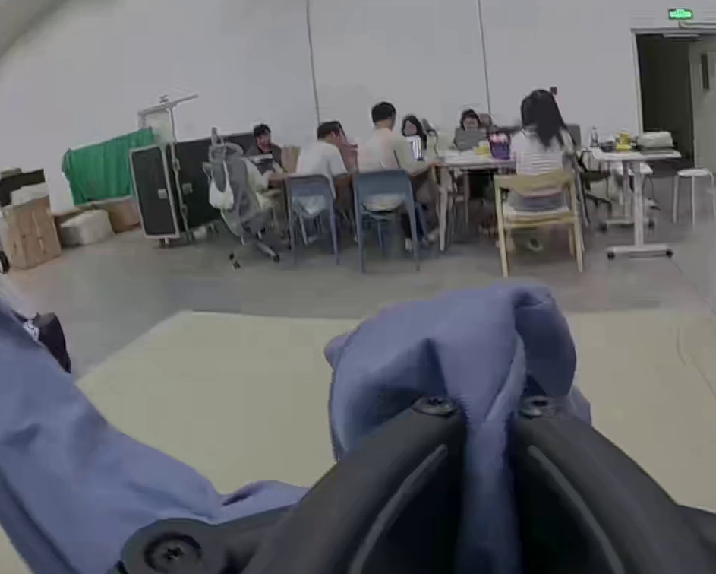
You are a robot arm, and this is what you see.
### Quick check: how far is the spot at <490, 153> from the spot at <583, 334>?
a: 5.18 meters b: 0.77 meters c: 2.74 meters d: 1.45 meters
c: 2.74 meters

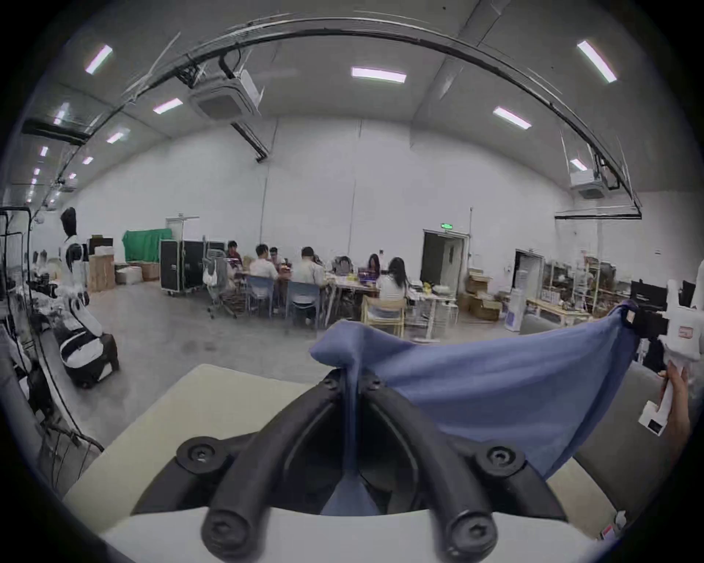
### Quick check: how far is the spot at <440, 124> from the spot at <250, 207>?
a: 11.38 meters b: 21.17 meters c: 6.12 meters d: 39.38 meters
c: 6.12 meters

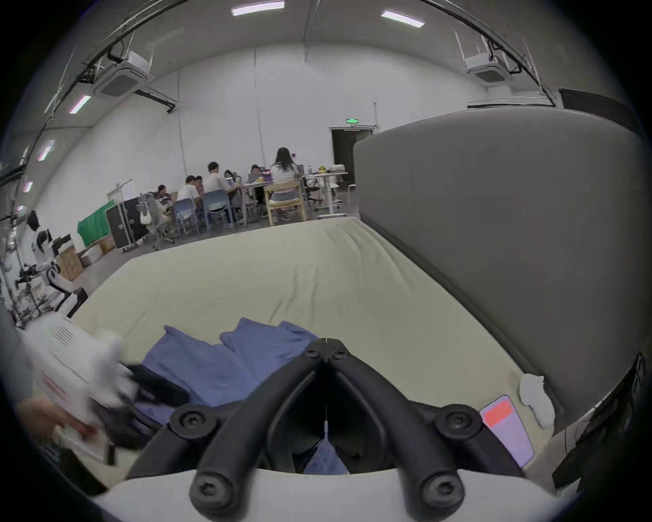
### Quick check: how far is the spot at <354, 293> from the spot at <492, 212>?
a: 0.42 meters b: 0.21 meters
a: 0.42 meters

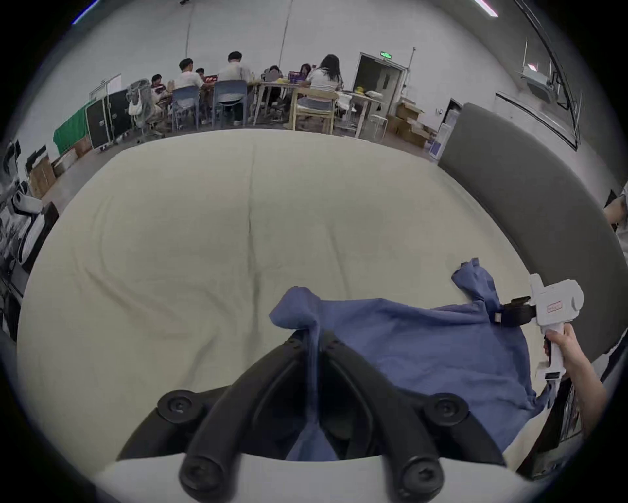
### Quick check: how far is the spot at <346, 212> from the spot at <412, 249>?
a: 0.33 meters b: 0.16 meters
b: 0.16 meters

